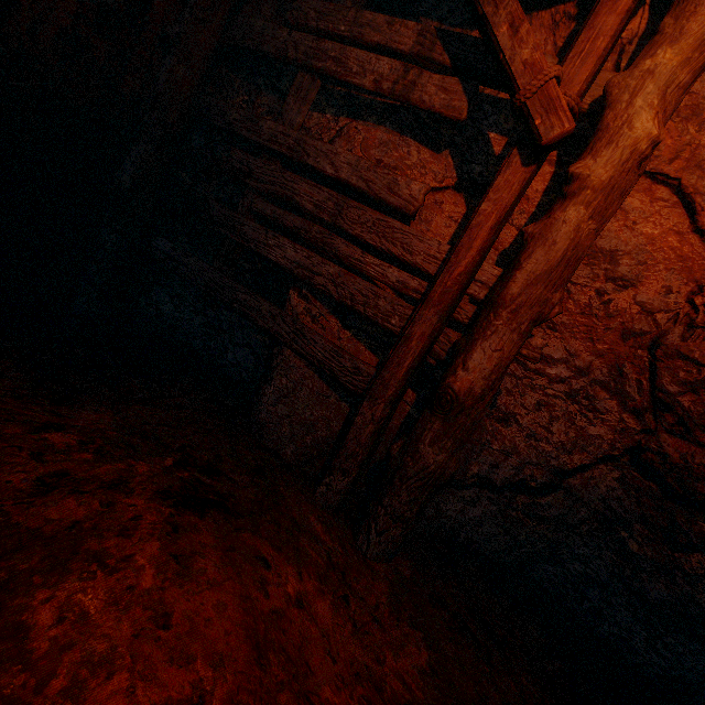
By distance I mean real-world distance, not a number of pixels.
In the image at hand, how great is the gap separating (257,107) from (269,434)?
313cm

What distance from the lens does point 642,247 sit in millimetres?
2412

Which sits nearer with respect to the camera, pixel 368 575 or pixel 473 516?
pixel 368 575

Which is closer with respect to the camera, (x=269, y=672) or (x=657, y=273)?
(x=269, y=672)

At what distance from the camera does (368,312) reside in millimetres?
2656

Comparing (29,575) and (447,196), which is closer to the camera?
(29,575)

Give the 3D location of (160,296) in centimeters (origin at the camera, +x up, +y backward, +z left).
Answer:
(64, -404, 220)

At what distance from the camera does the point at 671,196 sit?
7.66 feet

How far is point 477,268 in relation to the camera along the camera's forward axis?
2.30m

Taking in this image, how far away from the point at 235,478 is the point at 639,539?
10.2ft

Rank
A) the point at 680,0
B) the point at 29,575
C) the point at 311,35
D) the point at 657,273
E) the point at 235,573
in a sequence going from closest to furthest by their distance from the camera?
1. the point at 29,575
2. the point at 235,573
3. the point at 680,0
4. the point at 657,273
5. the point at 311,35

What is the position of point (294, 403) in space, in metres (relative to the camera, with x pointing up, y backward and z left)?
(-0.41, -2.84, 0.47)

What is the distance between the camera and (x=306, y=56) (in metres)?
2.85

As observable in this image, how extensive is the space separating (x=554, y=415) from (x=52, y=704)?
3115mm

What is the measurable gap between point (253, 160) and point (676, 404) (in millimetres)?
3733

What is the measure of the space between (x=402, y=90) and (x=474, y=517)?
11.1ft

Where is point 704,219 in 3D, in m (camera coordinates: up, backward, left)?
(0.86, -2.29, -2.29)

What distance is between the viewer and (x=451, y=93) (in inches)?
96.2

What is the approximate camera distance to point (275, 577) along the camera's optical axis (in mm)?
1717

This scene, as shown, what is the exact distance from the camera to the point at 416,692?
173 cm

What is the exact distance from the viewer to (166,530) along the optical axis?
62.7 inches

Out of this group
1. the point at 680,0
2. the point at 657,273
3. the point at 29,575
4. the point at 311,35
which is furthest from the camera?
the point at 311,35

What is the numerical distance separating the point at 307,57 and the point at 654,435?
394cm
